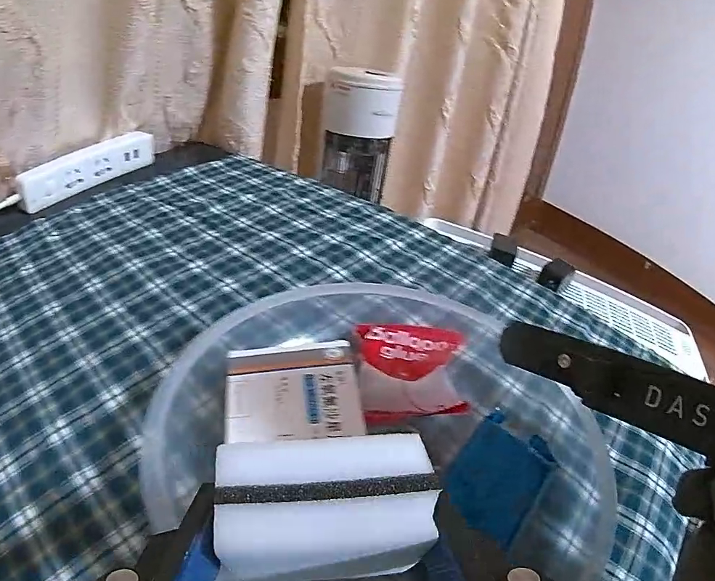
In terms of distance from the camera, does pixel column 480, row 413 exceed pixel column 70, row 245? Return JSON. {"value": false}
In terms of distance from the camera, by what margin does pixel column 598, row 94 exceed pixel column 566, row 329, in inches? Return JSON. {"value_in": 67.5}
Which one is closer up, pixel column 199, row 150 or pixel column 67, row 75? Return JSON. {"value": "pixel column 67, row 75"}
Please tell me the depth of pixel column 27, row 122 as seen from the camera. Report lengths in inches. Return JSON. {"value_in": 15.4}
